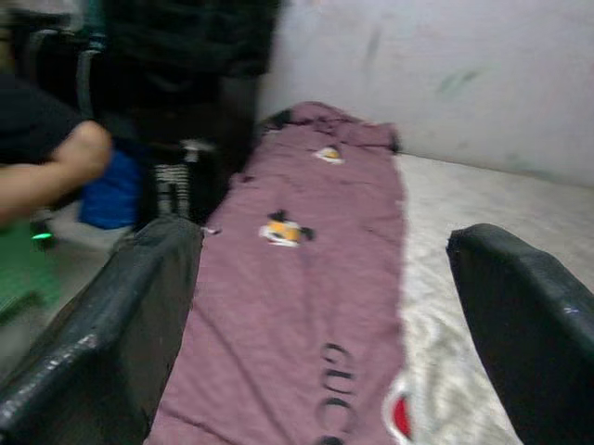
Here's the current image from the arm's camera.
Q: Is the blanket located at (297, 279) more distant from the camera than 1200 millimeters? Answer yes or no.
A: no
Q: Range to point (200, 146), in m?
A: 1.220 meters from the camera.
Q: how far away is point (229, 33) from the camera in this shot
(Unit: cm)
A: 99.7 centimeters, roughly.
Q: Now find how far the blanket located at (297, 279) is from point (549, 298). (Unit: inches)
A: 24.8 inches or so.
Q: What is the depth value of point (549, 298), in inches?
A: 2.5 inches or so.
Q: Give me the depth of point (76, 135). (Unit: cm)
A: Its depth is about 83.3 centimeters.
